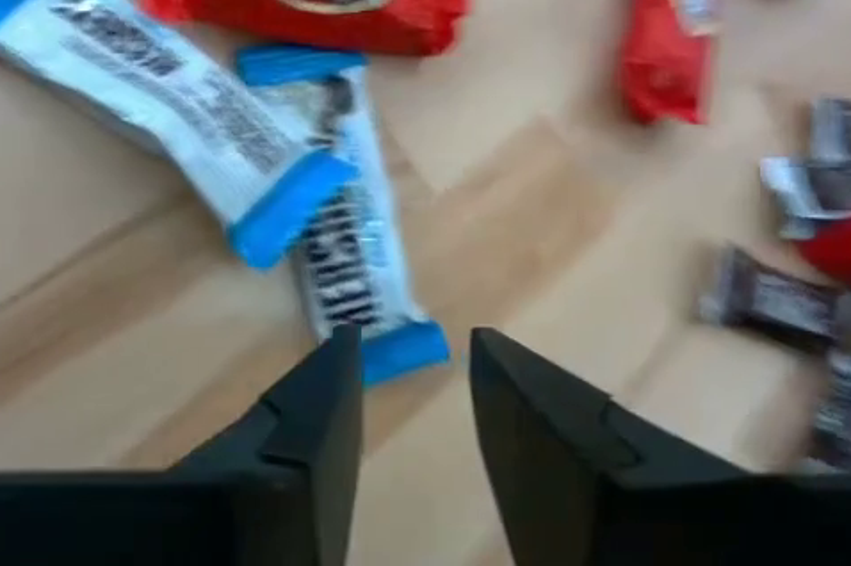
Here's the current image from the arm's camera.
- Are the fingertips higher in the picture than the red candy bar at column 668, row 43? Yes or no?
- no
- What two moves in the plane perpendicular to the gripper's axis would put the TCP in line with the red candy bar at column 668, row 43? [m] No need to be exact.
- right 0.09 m; up 0.06 m
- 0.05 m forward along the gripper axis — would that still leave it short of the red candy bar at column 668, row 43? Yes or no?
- yes
